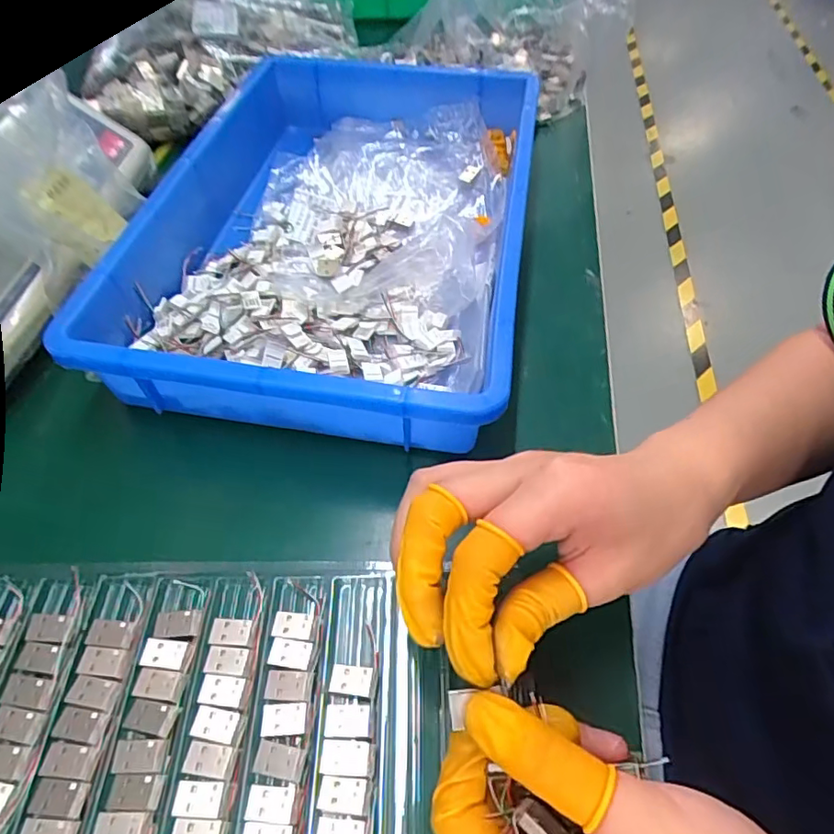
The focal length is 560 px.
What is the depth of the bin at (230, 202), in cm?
39.9
